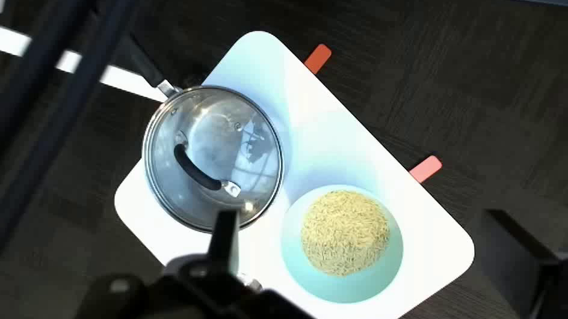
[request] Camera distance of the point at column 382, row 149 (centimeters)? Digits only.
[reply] 57.5
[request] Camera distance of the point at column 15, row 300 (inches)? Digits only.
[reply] 64.1
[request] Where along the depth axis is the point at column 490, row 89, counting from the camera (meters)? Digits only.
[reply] 1.170
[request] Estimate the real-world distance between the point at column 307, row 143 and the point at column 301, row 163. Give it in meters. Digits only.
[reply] 0.028
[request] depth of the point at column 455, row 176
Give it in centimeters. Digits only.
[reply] 122.0
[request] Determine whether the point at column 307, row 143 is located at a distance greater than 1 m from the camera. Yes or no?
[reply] no
